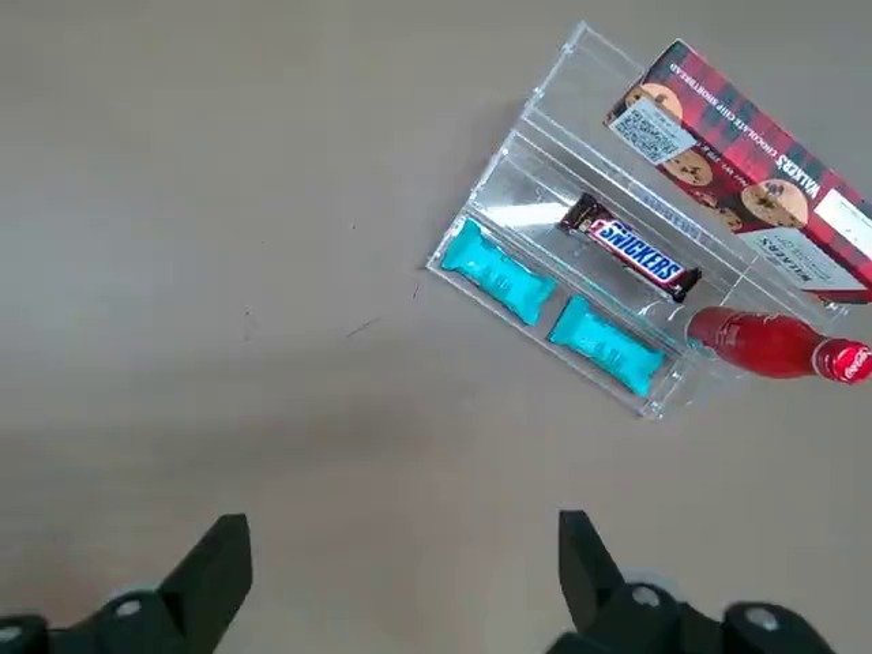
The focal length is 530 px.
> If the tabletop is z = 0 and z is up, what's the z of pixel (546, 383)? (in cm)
Its height is 0.0cm.
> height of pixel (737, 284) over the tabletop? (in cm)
Its height is 8.7cm.
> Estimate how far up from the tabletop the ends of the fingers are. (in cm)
I'd estimate 44.2cm.
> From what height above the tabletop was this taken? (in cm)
It's 59.1cm up.
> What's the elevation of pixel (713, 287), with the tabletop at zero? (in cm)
Its height is 8.2cm.
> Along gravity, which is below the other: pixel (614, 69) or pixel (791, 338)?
Pixel (614, 69) is lower.
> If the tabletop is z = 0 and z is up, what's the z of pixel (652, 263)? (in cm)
Its height is 9.8cm.
